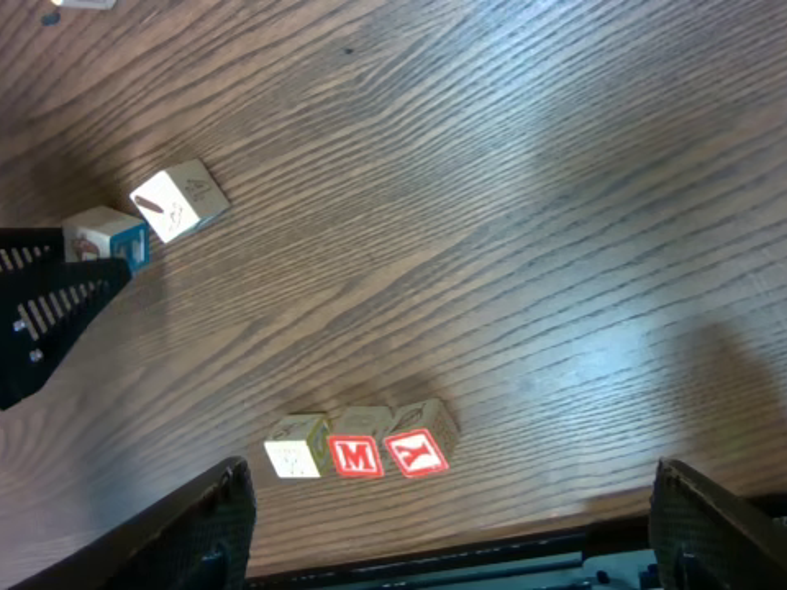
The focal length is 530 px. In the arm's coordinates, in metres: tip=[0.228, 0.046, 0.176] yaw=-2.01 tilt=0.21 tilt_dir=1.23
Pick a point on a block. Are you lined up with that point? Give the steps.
Block: pixel (179, 199)
Where the gripper would land: (533, 201)
Offset right in the picture ≈ -0.176 m
Offset up in the picture ≈ -0.002 m
Picture right, in the arm's axes = (cos(yaw), sin(yaw)) = (cos(-2.01), sin(-2.01)) = (-0.425, -0.905)
Picture up, in the arm's axes = (-sin(yaw), cos(yaw)) = (0.905, -0.425)
Move = offset right · picture right + offset up · picture up = -0.176 · (-0.425, -0.905) + (-0.002) · (0.905, -0.425) = (0.073, 0.160) m
New position = tip + move = (0.228, 0.046) + (0.073, 0.160) = (0.301, 0.206) m
Length of the move = √(0.073² + 0.160²) = 0.176 m
Lined up (within 0.02 m)? 0.176 ≥ 0.02, so no
